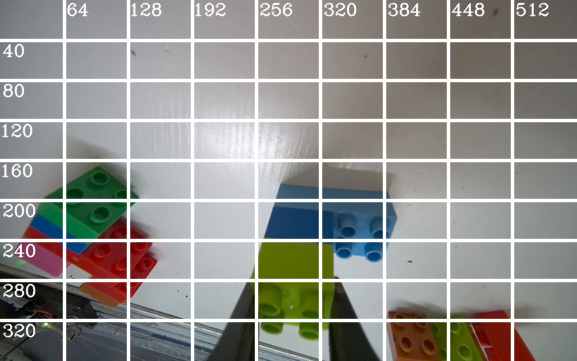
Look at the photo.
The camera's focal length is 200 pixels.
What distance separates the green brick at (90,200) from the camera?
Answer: 122 millimeters.
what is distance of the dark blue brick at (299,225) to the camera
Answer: 96 millimeters.
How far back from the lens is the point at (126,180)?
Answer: 133 millimeters.
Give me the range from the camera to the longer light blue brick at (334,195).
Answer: 113 millimeters.
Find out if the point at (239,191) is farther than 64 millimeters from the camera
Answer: Yes.
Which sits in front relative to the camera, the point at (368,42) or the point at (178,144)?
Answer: The point at (368,42).
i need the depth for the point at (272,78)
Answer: 91 millimeters.
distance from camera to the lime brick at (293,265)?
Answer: 80 millimeters.
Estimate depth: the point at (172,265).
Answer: 178 millimeters.
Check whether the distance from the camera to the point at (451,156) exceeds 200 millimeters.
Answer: No.
